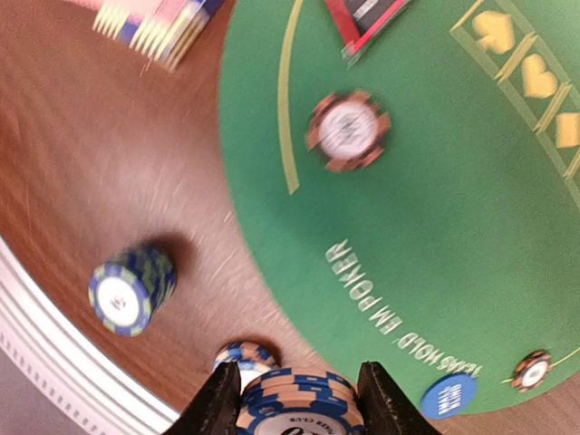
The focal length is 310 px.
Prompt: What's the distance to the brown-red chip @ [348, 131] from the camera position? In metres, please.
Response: 0.148

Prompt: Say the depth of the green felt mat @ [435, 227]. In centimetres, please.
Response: 17.0

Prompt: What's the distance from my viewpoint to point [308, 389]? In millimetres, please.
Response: 75

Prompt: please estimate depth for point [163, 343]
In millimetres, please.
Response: 191

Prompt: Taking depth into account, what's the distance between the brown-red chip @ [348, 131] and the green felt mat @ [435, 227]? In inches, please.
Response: 3.1

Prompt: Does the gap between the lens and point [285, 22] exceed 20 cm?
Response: Nope

